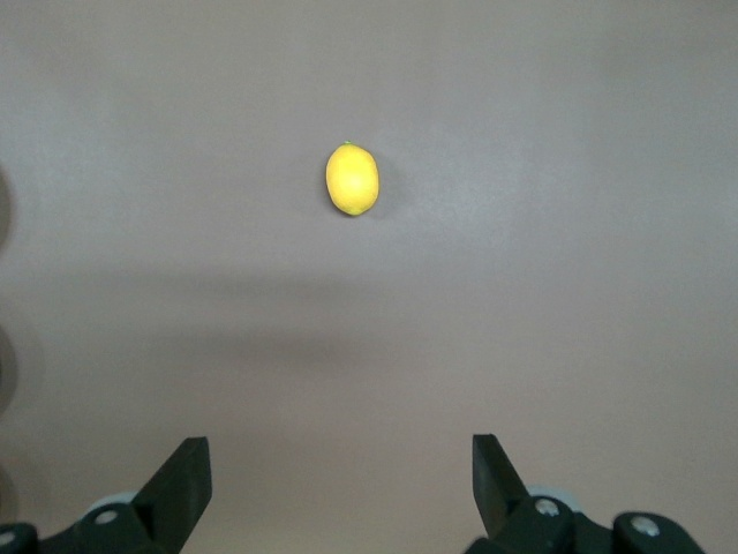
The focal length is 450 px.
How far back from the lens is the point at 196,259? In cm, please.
Around 58.7 cm

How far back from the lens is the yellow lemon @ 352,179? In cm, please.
Around 52.7 cm

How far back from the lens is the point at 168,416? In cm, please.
Around 60.9 cm

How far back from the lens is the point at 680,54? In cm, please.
Around 55.6 cm

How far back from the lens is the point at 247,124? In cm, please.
Around 56.9 cm

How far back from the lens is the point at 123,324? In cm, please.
Around 59.6 cm

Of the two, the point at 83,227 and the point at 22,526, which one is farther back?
The point at 83,227

